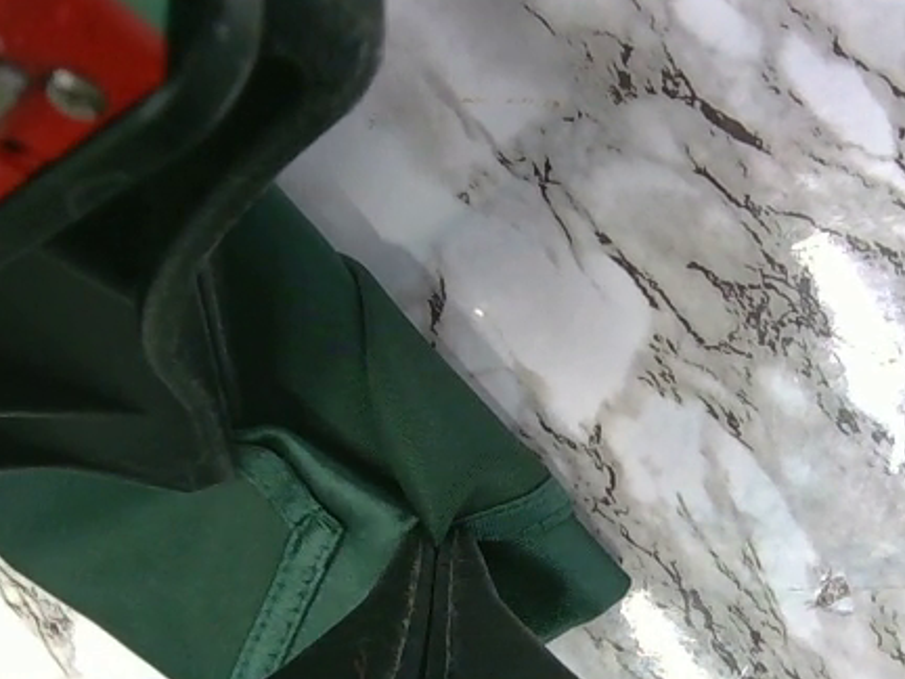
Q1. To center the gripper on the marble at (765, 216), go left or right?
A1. Right, no doubt.

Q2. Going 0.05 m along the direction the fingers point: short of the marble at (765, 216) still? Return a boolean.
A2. false

